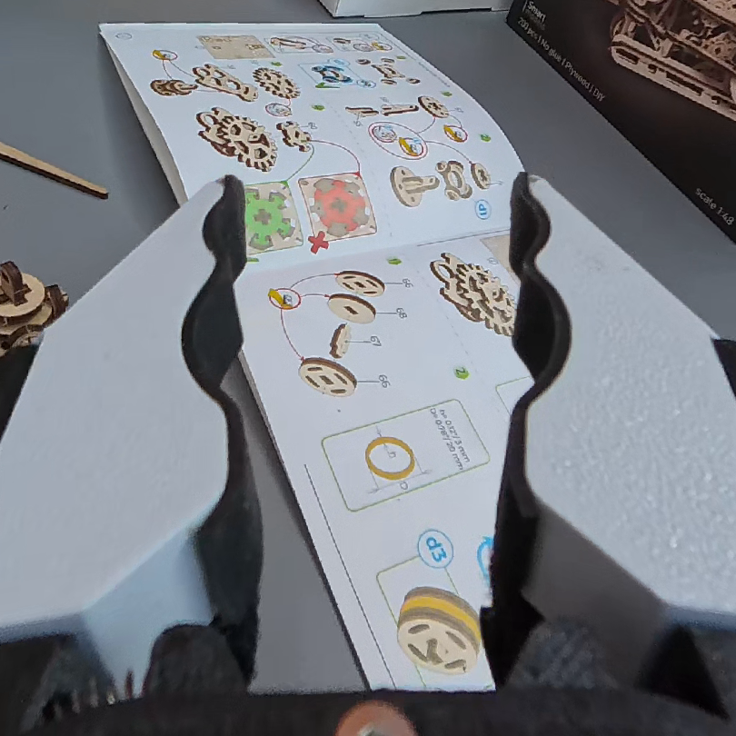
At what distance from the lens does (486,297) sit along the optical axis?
0.842ft

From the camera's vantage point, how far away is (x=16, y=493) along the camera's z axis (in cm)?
7.7

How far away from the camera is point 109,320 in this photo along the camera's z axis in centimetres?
9.7

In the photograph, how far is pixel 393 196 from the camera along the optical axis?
0.267m

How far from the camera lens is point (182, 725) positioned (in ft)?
0.187

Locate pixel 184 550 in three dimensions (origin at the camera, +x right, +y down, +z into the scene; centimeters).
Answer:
(-1.7, 1.6, 7.2)

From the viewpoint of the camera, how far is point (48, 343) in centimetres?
9.4

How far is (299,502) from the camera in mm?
200

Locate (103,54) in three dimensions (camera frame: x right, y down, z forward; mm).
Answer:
(-111, -130, 289)

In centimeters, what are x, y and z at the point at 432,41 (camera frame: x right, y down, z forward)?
(3.5, -17.5, 36.7)

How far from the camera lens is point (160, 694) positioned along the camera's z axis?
0.061 meters

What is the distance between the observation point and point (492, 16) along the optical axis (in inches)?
15.73
